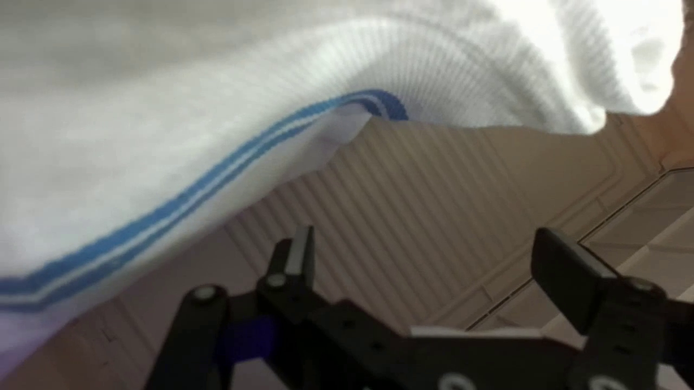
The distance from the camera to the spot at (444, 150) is 32.6 centimetres.
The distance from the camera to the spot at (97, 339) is 29.8 centimetres.
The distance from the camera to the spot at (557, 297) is 14.4 centimetres.
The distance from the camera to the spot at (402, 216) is 32.4 centimetres.
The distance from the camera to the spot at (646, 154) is 32.9 centimetres.
